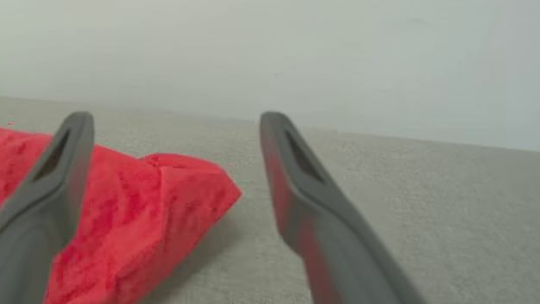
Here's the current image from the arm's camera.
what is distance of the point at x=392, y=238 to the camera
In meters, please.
Roughly 0.304 m
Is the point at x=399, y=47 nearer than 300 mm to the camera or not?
No
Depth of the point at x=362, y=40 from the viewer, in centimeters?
Roughly 57.3 cm
